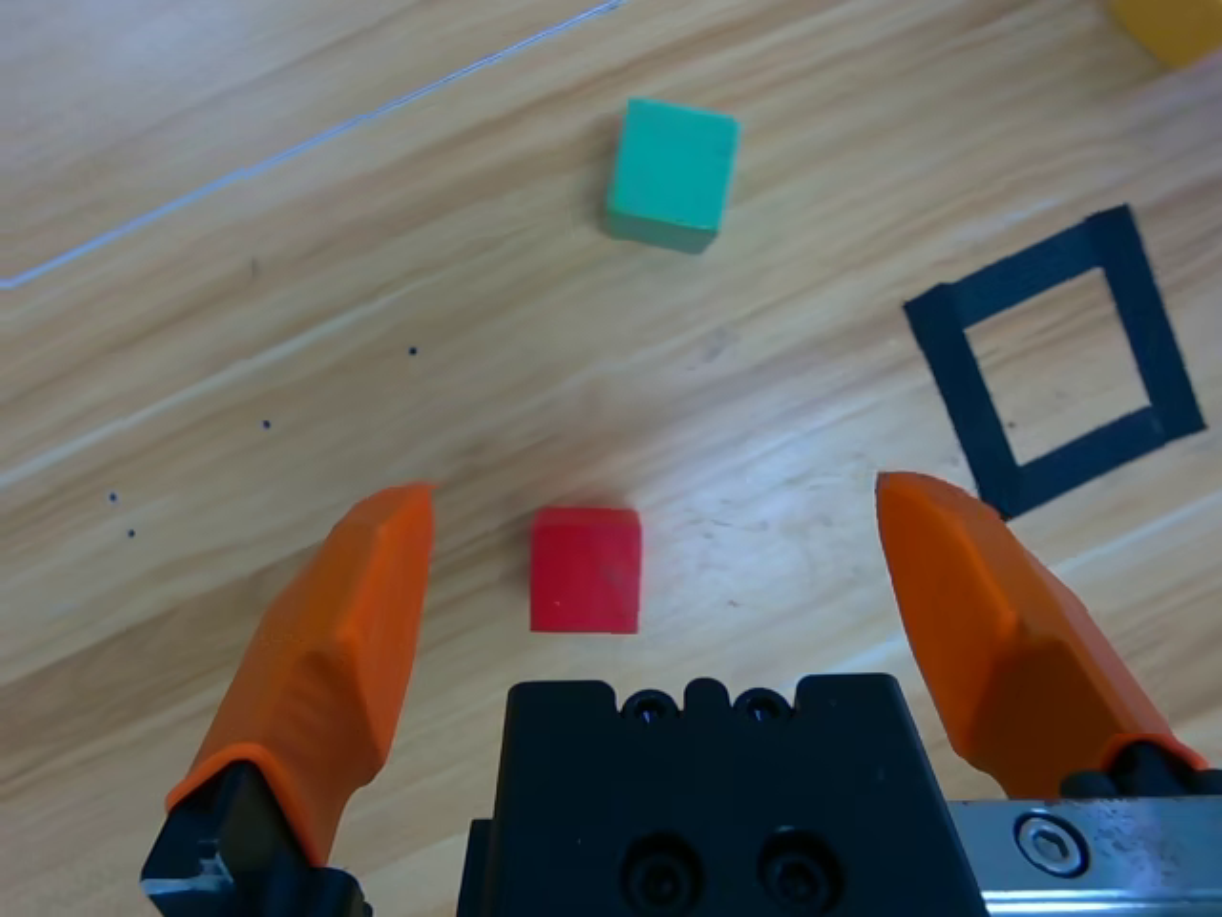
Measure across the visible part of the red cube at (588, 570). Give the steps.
Physical size ≈ 3.9 cm
Opposite edges: (529, 570), (640, 570)
Size in pixels = 640 - 529 = 111 px
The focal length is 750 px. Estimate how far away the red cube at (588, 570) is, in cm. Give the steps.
Depth = focal length × physical size / size in pixels = 750 × 3.9 / 111 = 26.4 cm
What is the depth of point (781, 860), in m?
0.06
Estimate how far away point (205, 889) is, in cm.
7.0
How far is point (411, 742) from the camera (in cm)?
31.8
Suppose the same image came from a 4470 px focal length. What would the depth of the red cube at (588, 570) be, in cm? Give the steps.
Depth = focal length × physical size / size in pixels = 4470 × 3.9 / 111 = 157.1 cm
